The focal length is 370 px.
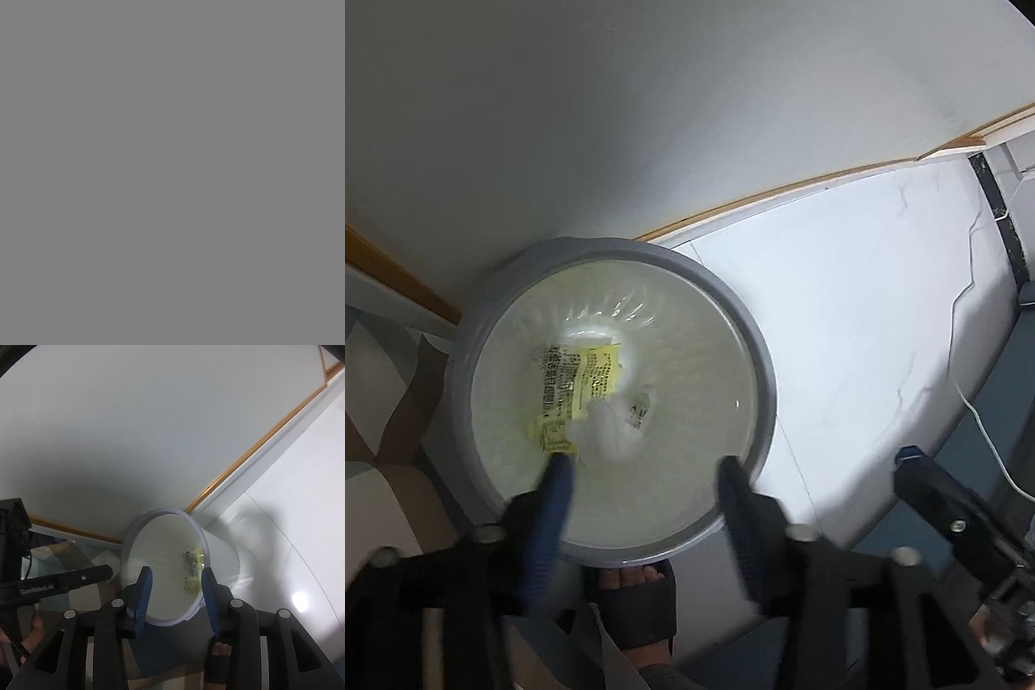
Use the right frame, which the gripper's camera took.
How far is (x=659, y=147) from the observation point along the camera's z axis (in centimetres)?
20.1

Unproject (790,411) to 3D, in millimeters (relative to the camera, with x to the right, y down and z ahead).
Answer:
(122, 78, 422)

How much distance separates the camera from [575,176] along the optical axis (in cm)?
18.5

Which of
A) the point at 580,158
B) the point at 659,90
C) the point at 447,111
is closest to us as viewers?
the point at 447,111

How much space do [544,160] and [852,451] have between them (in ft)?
1.591

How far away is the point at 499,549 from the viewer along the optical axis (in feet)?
0.206

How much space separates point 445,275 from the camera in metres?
0.194

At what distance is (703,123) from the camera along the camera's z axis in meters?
0.196

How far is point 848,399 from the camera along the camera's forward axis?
0.458 meters

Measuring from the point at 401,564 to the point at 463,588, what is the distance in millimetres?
20

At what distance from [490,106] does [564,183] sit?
0.092 metres

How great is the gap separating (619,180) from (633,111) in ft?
0.218

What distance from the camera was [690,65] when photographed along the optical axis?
0.434 ft

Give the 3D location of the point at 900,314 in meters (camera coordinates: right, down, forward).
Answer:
(0.337, -0.054, 0.511)

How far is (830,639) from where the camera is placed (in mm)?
43

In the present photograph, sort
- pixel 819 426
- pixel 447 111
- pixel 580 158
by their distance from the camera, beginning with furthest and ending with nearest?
1. pixel 819 426
2. pixel 580 158
3. pixel 447 111

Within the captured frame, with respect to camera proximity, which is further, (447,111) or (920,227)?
(920,227)

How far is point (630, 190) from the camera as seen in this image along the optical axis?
9.37 inches

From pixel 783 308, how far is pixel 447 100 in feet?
1.296

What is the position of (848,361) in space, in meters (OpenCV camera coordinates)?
(0.214, 0.019, 0.459)

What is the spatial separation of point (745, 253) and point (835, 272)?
142 millimetres

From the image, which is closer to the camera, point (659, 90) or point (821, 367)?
point (659, 90)

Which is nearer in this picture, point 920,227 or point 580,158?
point 580,158
